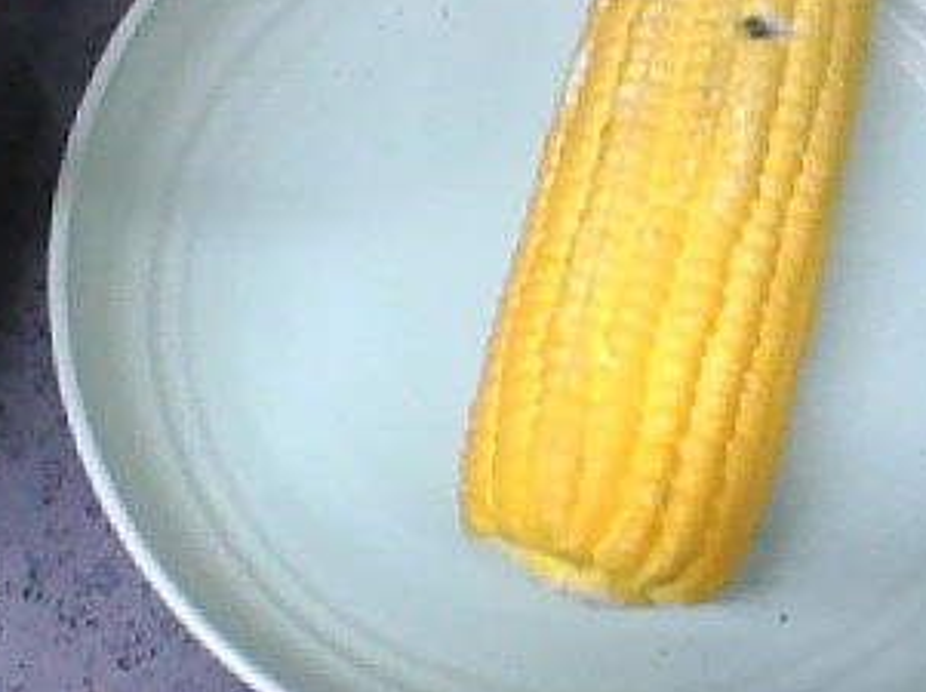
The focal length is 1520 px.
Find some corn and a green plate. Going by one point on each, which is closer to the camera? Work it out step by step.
Corn: pixel (626, 444), depth ≈ 23.7 cm
Green plate: pixel (303, 146), depth ≈ 29.3 cm
Compare the depths: 23.7 < 29.3
Closer: corn
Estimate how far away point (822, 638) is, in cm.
26.8
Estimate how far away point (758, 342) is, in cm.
24.5
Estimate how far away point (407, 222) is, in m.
0.292
